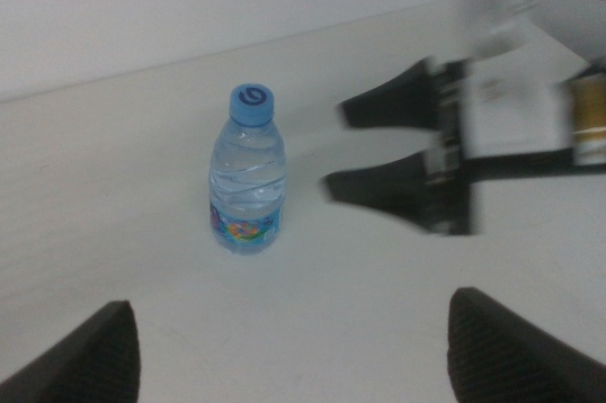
How far do the arm's fingertips sit from the bottle near [248, 168]?
A. 263 millimeters
B. 132 millimeters
-> A
